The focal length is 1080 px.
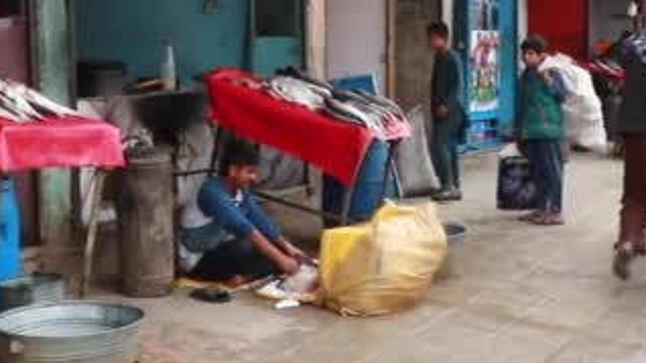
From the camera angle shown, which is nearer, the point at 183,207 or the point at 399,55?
the point at 183,207

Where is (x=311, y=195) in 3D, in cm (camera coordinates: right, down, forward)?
(-10, 13, 999)

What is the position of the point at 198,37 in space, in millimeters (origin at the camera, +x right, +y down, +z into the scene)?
(-1083, -1260, 9560)

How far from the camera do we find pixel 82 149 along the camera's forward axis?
503 cm

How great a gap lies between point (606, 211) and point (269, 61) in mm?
3387

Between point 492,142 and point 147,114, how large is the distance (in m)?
6.60

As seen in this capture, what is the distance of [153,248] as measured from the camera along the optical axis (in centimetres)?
654

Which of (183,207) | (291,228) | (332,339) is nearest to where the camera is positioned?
(332,339)

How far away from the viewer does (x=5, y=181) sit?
212 inches

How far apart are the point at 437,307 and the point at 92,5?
15.8 feet

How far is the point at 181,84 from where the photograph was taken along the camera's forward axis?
9.43m

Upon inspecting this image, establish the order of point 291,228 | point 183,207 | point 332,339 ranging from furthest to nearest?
point 291,228 → point 183,207 → point 332,339

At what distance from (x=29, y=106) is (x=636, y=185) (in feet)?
12.8

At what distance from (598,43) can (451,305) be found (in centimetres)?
1105

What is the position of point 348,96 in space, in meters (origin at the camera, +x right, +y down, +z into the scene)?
(0.17, -0.57, 7.20)

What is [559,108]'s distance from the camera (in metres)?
8.83

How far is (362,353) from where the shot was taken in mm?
5594

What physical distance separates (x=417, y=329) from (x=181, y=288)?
1.59 m

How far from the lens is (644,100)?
682cm

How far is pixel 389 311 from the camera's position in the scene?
632 centimetres

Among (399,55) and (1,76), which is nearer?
(1,76)

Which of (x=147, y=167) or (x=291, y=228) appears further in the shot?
(x=291, y=228)

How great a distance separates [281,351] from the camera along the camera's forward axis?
564 centimetres
